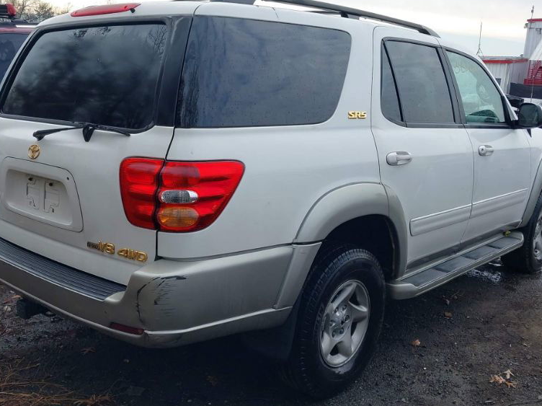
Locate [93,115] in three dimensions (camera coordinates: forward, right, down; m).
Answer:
(2.65, -0.82, -0.41)

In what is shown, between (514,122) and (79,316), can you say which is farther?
(514,122)

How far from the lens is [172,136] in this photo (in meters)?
2.34

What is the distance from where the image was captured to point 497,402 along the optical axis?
337cm

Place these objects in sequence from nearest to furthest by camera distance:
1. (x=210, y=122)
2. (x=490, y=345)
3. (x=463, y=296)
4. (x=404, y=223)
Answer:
(x=210, y=122)
(x=404, y=223)
(x=490, y=345)
(x=463, y=296)

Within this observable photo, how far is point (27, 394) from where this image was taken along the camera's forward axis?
9.80 ft

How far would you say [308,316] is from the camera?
9.37 ft

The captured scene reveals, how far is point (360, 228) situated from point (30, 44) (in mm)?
2149

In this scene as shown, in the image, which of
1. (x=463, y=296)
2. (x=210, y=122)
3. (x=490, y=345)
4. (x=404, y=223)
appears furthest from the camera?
(x=463, y=296)

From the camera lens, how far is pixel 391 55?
11.4 ft

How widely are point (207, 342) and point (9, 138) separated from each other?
5.75 ft

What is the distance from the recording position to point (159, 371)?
133 inches

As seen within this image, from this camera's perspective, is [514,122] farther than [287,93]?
Yes

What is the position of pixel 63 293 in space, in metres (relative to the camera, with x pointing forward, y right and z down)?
(2.56, -0.93, 0.40)

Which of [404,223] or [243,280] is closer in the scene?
[243,280]

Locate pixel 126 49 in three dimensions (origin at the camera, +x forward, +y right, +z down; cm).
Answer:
(264, -66, -71)

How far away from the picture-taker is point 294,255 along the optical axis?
267 centimetres

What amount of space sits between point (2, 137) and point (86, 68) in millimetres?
642

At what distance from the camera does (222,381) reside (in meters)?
3.33

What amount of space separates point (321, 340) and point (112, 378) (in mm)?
1209

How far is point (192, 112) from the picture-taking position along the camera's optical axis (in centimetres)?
238

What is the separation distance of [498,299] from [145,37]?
3.76 metres

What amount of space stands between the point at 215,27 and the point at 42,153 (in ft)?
3.33
